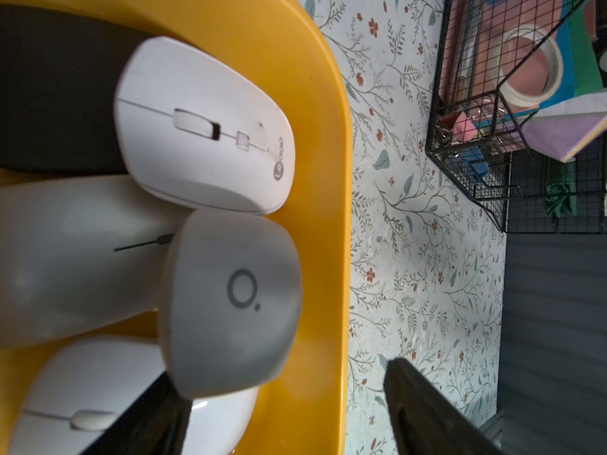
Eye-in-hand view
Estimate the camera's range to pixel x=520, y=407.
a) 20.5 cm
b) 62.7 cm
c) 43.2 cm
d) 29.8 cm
b
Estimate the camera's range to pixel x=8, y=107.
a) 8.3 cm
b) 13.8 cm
a
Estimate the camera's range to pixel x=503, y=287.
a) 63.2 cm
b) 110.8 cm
a
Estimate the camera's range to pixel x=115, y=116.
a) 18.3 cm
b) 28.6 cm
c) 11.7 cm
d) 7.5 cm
d
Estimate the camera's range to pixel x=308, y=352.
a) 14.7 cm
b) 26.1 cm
a
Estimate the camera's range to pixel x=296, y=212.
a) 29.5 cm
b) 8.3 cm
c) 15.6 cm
c
